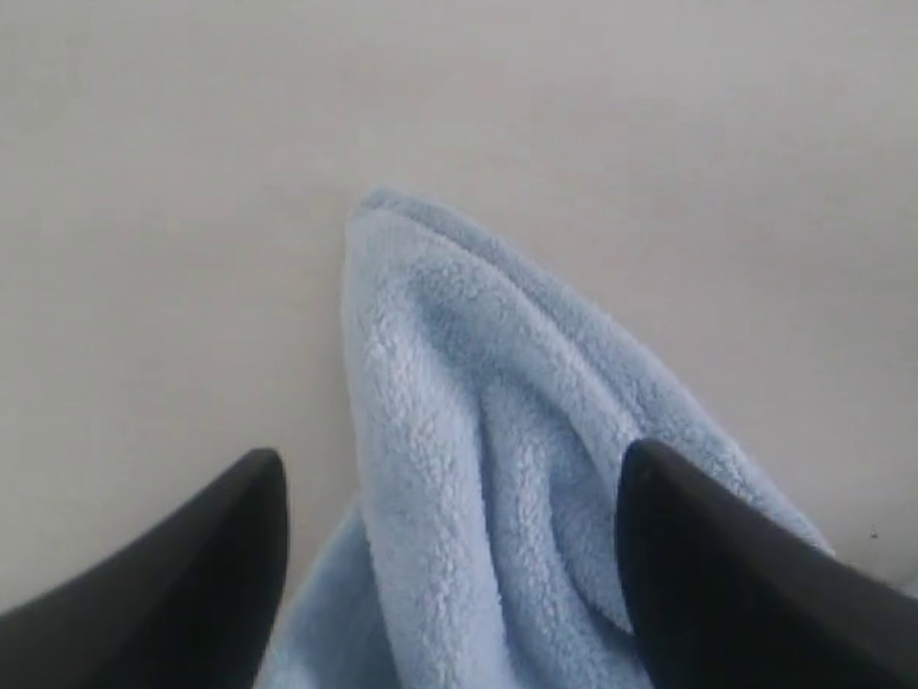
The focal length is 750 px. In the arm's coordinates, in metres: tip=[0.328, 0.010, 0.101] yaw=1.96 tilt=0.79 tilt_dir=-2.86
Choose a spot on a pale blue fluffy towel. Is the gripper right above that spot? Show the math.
Pale blue fluffy towel: pixel (462, 602)
Where the gripper would land: (424, 591)
Error right in the picture ≈ 0.010 m
Error up in the picture ≈ -0.002 m
Picture right, in the arm's axes = (cos(yaw), sin(yaw)) = (cos(1.96), sin(1.96)) = (-0.379, 0.925)
Picture up, in the arm's axes = (-sin(yaw), cos(yaw)) = (-0.925, -0.379)
Move = error right * picture right + error up * picture up = 0.010 * (-0.379, 0.925) + (-0.002) * (-0.925, -0.379) = (-0.002, 0.010) m
Target = tip + move = (0.328, 0.010) + (-0.002, 0.010) = (0.326, 0.020) m
Length of the move = sqrt((-0.002)^2 + 0.010^2) = 0.010 m
Lined up (within 0.02 m)? 0.010 < 0.02, so yes
